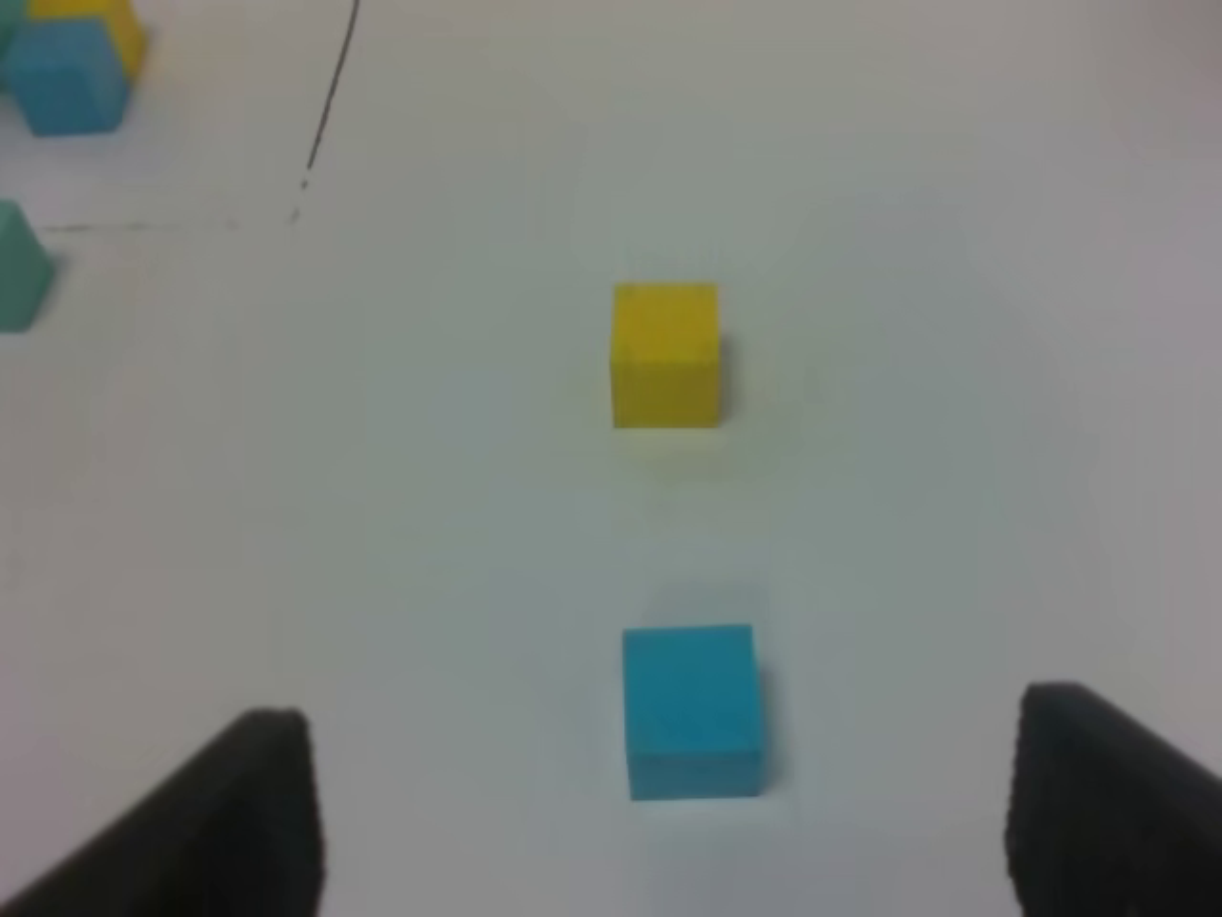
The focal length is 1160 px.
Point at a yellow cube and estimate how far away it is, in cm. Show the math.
Position in the image: (663, 356)
Opposite edges: (665, 283), (665, 426)
Apparent size = 426 - 283 = 143 px
Real size ~ 5.5 cm
Depth = focal length * real size / apparent size = 1160 * 5.5 / 143 = 44.6 cm
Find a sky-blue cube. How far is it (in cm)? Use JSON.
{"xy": [690, 709], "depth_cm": 34.1}
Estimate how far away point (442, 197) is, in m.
0.546
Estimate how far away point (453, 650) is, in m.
0.398
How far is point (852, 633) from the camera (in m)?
0.396
